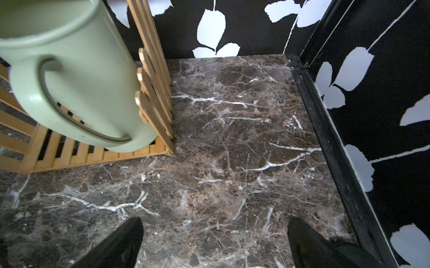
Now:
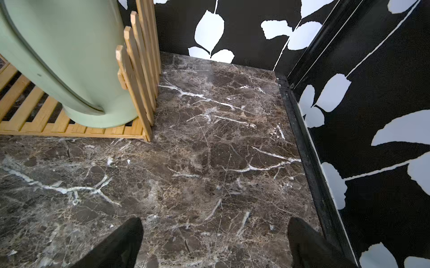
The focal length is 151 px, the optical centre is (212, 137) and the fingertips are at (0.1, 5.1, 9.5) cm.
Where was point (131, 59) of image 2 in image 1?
[147, 94]
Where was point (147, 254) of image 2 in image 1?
[188, 254]
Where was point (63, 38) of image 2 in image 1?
[91, 94]
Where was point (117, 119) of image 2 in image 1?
[142, 142]
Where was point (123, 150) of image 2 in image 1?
[152, 166]
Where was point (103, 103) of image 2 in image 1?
[128, 132]
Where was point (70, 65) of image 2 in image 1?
[99, 112]
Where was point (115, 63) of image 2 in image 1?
[135, 106]
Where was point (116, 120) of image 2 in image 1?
[141, 143]
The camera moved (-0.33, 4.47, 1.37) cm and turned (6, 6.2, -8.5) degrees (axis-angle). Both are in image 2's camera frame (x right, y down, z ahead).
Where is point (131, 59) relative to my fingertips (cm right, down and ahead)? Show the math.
Match in image 1: (147, 94)
Lens distortion: small
Corrected for the turn = (147, 94) rotated by (-6, -6.2, 8.5) degrees = (135, 98)
Disparity in y = 98 - 59 = 39 px
Pixels from centre = 98 - 137 = -39 px
Depth = (focal length × move down - pixels from centre × move ahead) / disparity = (151 × 4.47 - (-39) × 1.37) / 39 = (674.97 - (-53.43)) / 39 = 728.4 / 39 = 18.7 cm
Right of the camera ≈ -10.1 cm
Down from the camera ≈ -9.1 cm
Offset = (right, down, depth) - fingertips = (-10.1, -9.1, 18.7) - (0.1, 5.1, 9.5) = (-10.2, -14.2, 9.2) cm
Would closing now pinch that exact spot? no
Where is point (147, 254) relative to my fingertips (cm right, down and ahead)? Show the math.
Match in image 1: (188, 254)
Lens distortion: small, but non-square pixels can throw off triangulation
Depth ≈ 21.6 cm
Right of the camera ≈ -9.4 cm
Down from the camera ≈ 15.7 cm
Offset = (right, down, depth) - fingertips = (-9.4, 15.7, 21.6) - (0.1, 5.1, 9.5) = (-9.5, 10.6, 12.1) cm
Would closing now pinch that exact spot? no
